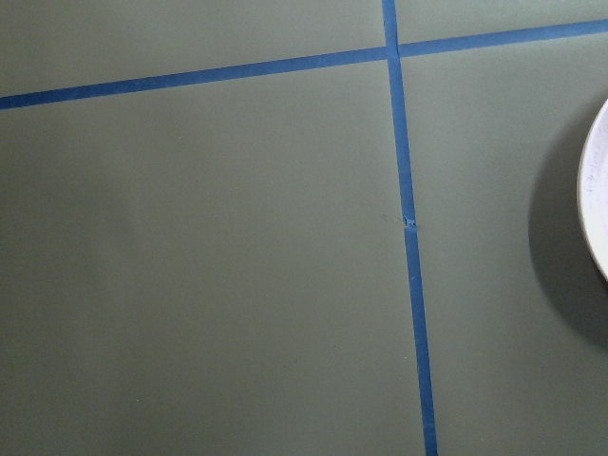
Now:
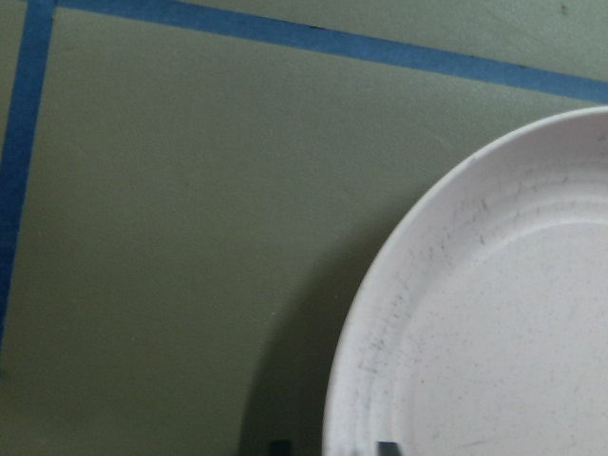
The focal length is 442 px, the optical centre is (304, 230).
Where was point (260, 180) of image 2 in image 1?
[511, 114]
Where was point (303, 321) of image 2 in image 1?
[546, 178]
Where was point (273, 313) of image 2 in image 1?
[530, 178]
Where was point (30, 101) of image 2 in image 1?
[397, 105]
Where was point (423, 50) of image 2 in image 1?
[582, 23]
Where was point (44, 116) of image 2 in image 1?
[404, 110]
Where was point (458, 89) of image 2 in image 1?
[606, 39]
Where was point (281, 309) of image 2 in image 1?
[534, 175]
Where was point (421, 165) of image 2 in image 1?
[593, 85]
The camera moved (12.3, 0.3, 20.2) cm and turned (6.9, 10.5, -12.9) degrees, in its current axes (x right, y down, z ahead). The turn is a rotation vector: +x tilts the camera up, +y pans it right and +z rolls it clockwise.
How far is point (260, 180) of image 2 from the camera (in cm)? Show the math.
Same point in image 1: (511, 114)
Lens distortion: small
Without the rotation = (511, 114) rotated by (-6.9, -10.5, 12.9) degrees = (430, 211)
Disparity in x = 430 - 260 = 170 px
Pixels from centre = 430 - 304 = 126 px
Depth = (focal length * move right - pixels from centre * move ahead) / disparity = (442 * 12.3 - 126 * 20.2) / 170 = (5436.6 - 2545.2) / 170 = 2891.4 / 170 = 17.0 cm
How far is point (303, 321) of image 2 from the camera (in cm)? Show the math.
Same point in image 1: (546, 178)
Lens distortion: small
Without the rotation = (546, 178) rotated by (-6.9, -10.5, 12.9) degrees = (449, 275)
Disparity in x = 449 - 303 = 146 px
Pixels from centre = 449 - 304 = 145 px
Depth = (focal length * move right - pixels from centre * move ahead) / disparity = (442 * 12.3 - 145 * 20.2) / 146 = (5436.6 - 2929) / 146 = 2507.6 / 146 = 17.2 cm
